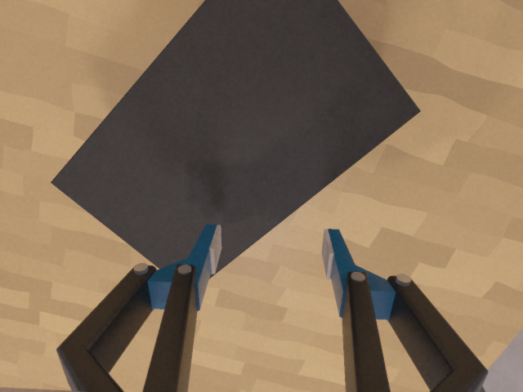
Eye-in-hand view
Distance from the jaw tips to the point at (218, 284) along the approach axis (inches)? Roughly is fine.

4 in forward.

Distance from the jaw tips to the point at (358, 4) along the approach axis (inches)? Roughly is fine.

4 in forward.

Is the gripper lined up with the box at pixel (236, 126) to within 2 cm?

No

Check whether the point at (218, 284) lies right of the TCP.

No

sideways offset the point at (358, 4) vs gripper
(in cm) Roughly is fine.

It's 5 cm to the right.

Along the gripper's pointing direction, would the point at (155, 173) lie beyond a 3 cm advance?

No

